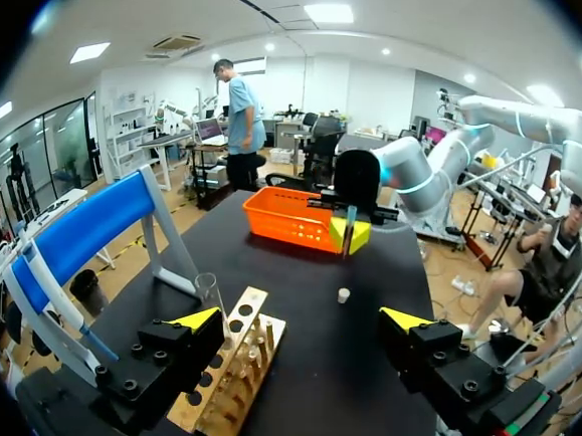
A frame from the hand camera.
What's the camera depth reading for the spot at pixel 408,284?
0.44 m.

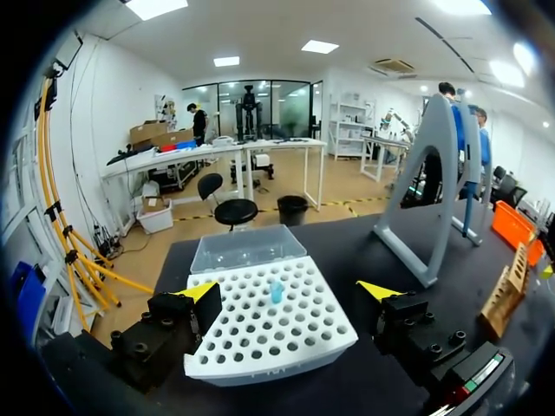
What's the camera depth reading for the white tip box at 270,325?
0.12 m.

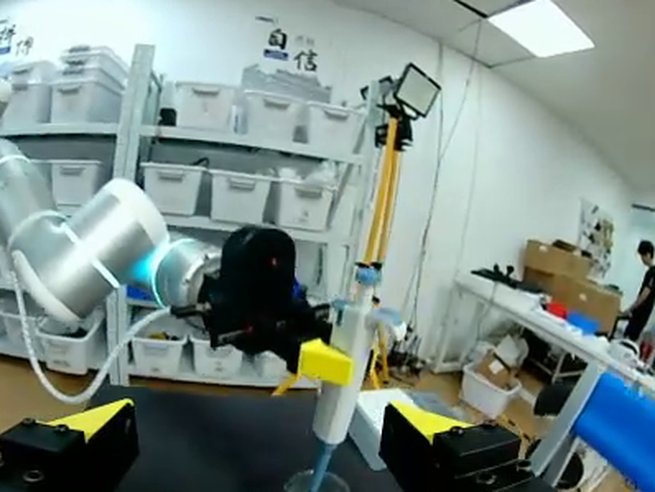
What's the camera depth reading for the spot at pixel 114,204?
0.32 m.

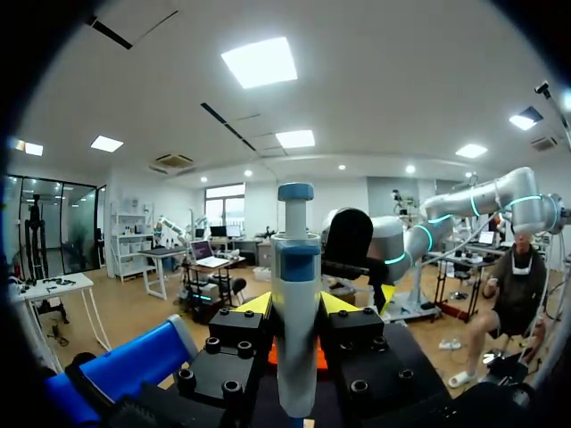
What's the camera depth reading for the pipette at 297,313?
0.08 m.

